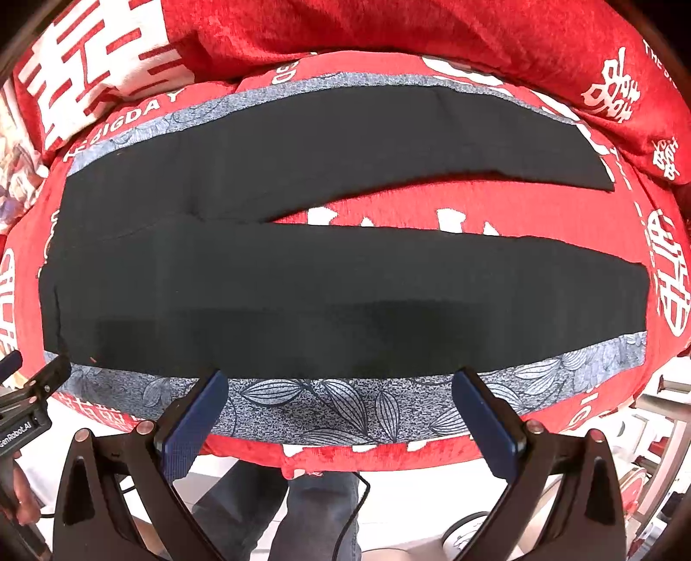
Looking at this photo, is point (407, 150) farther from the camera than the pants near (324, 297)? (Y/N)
Y.
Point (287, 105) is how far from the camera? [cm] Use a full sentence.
Point (287, 105) sits 22.0 cm from the camera.
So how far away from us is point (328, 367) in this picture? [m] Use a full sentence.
Seen from the camera, point (328, 367) lies at a depth of 0.164 m.
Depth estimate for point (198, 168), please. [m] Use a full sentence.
Point (198, 168) sits 0.209 m from the camera.
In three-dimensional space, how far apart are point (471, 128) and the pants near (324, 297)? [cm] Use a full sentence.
The estimated distance from the pants near (324, 297) to point (471, 128) is 23.0 cm.
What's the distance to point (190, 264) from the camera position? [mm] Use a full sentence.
The depth of point (190, 264) is 186 mm.
